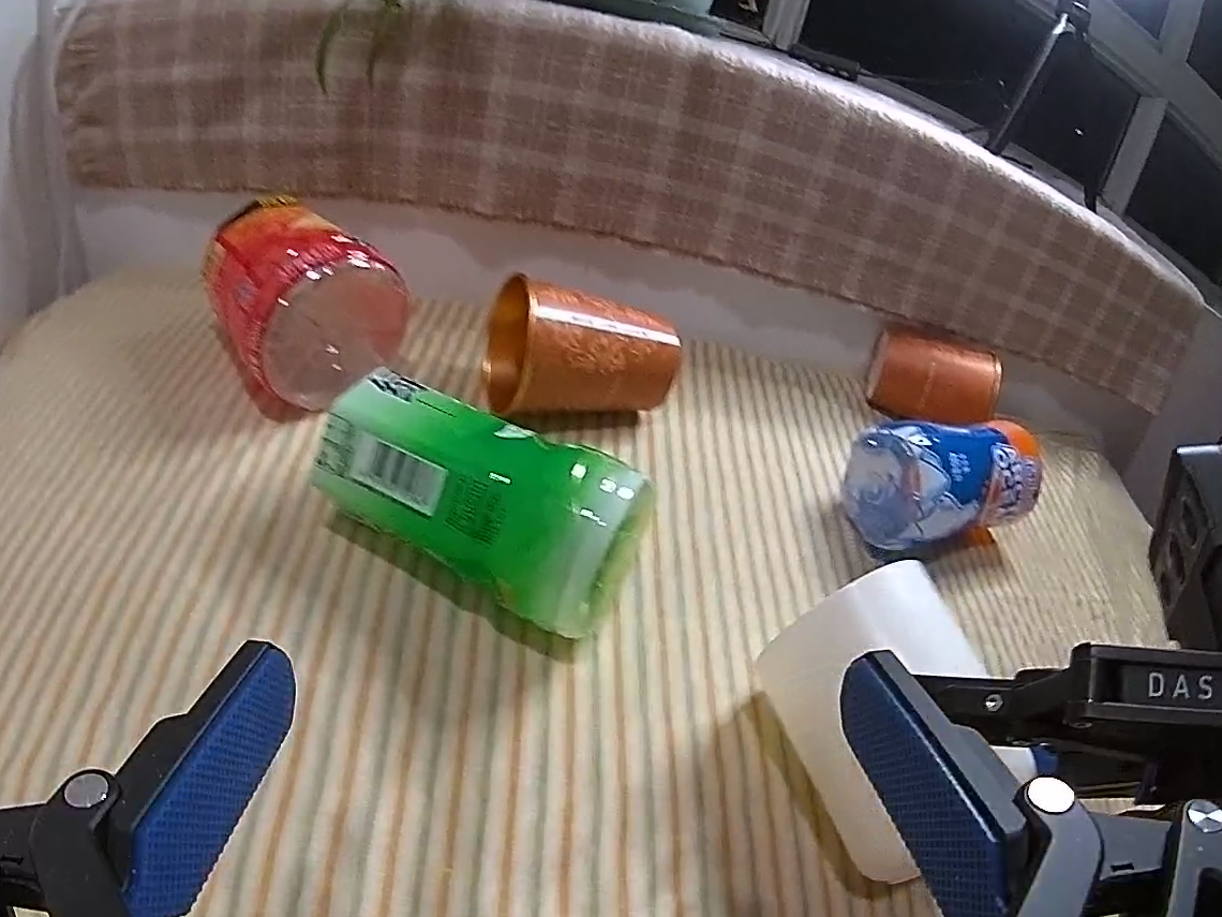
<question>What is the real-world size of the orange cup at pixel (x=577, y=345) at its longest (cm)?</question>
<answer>10.2 cm</answer>
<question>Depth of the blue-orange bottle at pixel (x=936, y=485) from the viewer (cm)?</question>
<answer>27.9 cm</answer>
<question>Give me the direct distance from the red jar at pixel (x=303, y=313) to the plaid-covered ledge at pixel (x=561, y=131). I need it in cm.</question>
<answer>17.8 cm</answer>
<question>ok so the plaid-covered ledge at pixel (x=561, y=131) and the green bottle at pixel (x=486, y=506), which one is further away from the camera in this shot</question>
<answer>The plaid-covered ledge</answer>
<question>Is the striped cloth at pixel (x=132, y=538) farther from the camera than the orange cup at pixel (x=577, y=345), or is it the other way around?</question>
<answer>The orange cup</answer>
